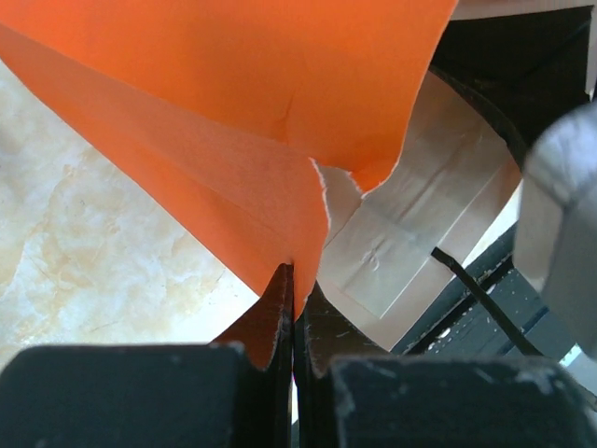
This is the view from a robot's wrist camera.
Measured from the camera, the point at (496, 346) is 39.8 cm away.
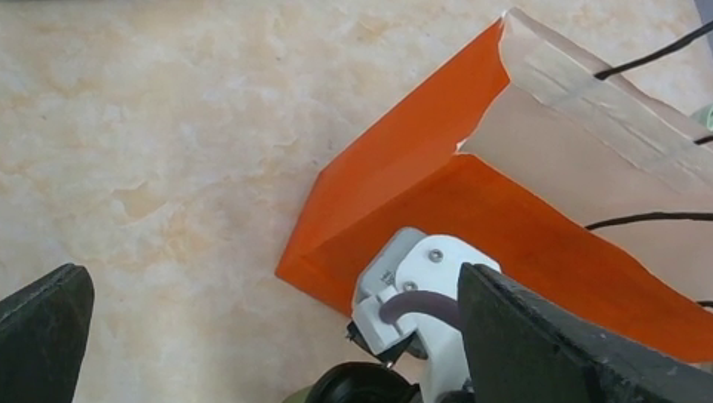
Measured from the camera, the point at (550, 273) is 37.1 cm away.
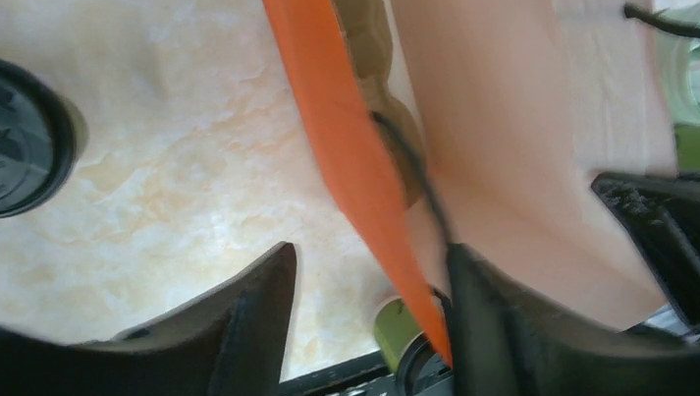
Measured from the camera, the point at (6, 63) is 23.8 cm away.
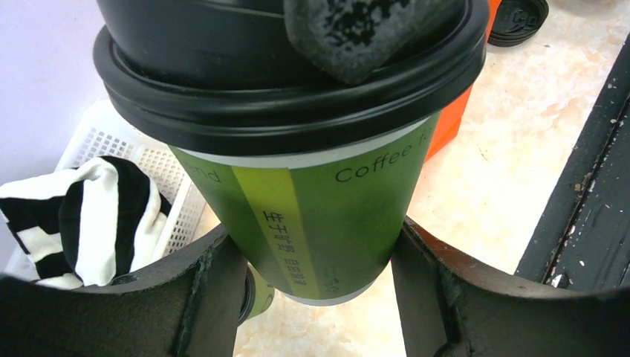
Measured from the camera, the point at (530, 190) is 42.0 cm away.
